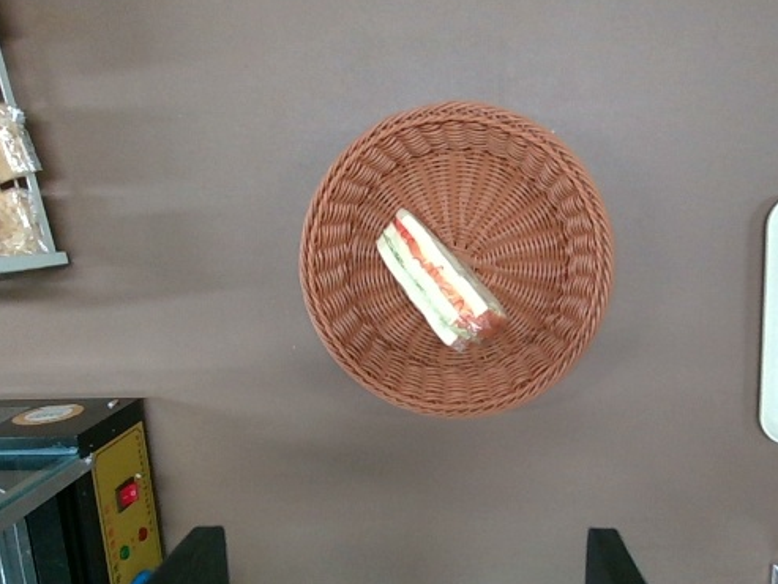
Find a sandwich. Give the pixel, then the depth in cm.

(439, 277), 53.6 cm

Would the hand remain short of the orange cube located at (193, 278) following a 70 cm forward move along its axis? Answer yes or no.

No orange cube in this image.

